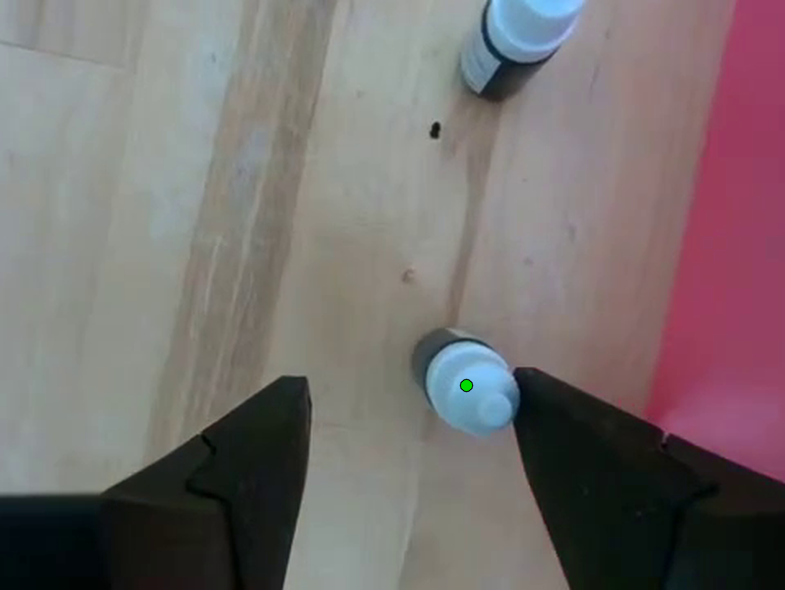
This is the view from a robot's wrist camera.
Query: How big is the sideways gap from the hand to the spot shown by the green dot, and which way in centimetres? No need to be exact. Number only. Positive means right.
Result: 1
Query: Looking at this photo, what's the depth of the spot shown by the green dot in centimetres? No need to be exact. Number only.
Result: 10
